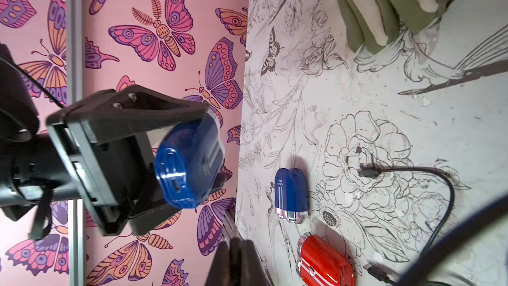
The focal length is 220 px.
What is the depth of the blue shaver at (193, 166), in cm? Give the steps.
Actual size ≈ 5.3 cm
Edge pixels: (177, 124), (205, 198)
Apparent size = √((205 - 177)² + (198 - 124)²) = 79 px
Depth = focal length × actual size / apparent size = 220 × 5.3 / 79 = 14.8 cm
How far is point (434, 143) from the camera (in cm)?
17.5
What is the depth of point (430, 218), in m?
0.176
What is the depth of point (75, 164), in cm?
16.0
